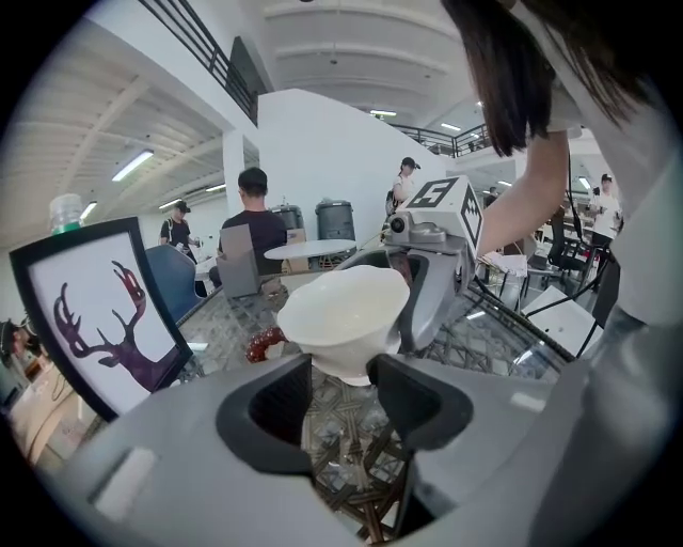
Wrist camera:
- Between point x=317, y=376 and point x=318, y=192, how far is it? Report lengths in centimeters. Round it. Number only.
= 295
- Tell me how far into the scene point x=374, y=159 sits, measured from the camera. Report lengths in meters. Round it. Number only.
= 2.55
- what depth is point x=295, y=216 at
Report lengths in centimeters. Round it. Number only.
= 235
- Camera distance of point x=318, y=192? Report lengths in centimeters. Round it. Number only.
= 263
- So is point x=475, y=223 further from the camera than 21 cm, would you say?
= No.
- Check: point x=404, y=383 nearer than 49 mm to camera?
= No.
